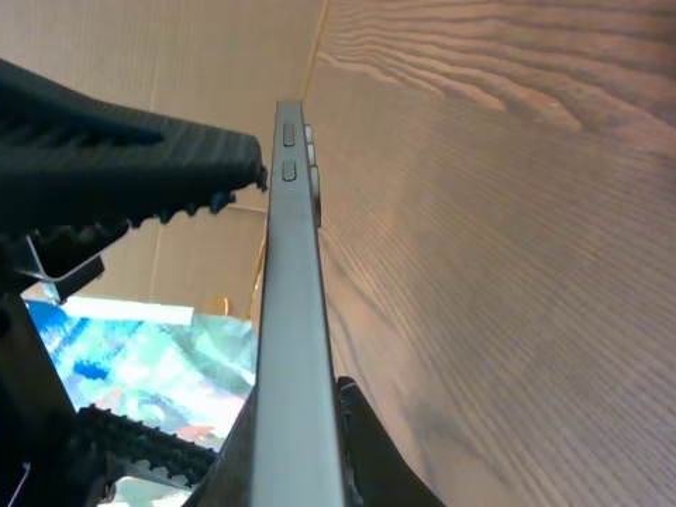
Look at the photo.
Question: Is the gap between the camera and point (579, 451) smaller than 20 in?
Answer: Yes.

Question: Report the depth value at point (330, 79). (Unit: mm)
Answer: I'd estimate 598 mm.

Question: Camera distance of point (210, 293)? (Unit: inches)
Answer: Somewhere near 31.1 in.

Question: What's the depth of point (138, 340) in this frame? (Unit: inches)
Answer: 31.7 in or so.

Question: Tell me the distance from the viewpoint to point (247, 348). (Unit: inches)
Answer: Looks like 34.7 in.

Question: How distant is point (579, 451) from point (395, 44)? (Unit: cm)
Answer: I'd say 37.0 cm.

